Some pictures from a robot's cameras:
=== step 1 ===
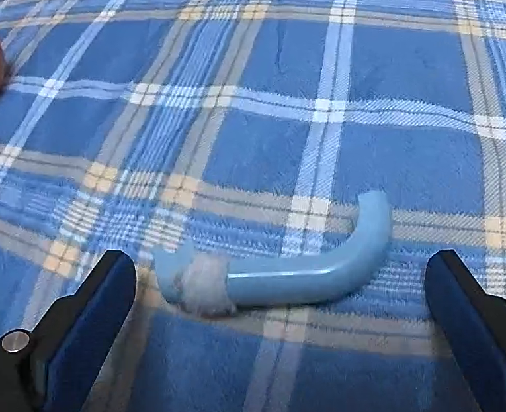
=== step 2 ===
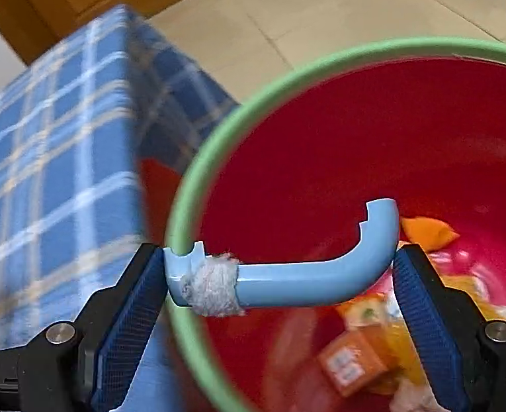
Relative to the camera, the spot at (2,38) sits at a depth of 1306 mm.
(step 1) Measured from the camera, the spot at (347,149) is 144 mm away.
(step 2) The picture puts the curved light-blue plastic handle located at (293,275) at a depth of 111 mm.
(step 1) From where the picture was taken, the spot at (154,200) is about 146 mm away.
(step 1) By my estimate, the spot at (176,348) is 118 mm from the camera.
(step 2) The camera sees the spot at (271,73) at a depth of 1122 mm.
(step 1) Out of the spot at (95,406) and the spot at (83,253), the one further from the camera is the spot at (83,253).
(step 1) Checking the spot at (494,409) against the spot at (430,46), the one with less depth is the spot at (494,409).
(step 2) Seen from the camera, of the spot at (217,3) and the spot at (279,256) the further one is the spot at (217,3).
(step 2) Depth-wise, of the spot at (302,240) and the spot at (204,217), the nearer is the spot at (204,217).
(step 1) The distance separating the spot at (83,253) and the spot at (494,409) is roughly 135 mm.
